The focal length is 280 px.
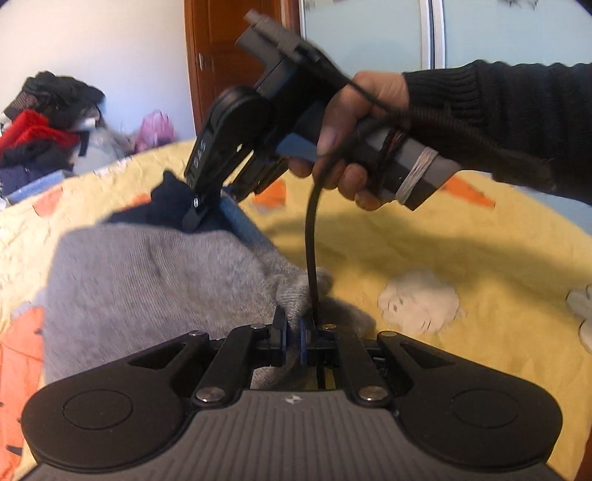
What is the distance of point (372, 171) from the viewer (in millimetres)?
160

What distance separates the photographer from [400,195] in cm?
15.7

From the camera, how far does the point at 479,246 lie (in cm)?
24.4

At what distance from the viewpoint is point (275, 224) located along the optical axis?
0.300m

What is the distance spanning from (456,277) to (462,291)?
1.8 cm

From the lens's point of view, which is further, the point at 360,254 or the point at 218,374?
the point at 360,254

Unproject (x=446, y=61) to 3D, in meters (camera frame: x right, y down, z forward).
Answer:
(0.499, -0.592, 0.638)

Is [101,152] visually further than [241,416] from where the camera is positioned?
Yes

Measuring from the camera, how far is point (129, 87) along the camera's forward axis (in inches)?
65.62

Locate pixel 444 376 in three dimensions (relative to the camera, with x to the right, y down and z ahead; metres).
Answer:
(0.041, 0.035, 0.060)

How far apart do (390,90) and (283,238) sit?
0.172m

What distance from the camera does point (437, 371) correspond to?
0.063 m

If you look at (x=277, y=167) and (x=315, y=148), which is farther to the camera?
(x=277, y=167)

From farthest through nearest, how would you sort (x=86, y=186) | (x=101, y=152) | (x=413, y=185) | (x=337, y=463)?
(x=101, y=152) > (x=86, y=186) > (x=413, y=185) > (x=337, y=463)

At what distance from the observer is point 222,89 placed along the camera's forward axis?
81.09 inches

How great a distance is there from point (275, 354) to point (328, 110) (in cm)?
14.4

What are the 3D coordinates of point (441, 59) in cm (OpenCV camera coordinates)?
(47.8, -59.5, 63.8)

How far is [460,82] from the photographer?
13.8 cm

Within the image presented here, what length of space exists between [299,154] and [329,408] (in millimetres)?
169

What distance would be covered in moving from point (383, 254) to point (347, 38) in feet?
3.737

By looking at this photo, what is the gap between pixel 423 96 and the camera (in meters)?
0.149

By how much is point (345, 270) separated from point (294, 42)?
18.0 cm

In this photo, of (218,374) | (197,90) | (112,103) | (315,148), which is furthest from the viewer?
(197,90)
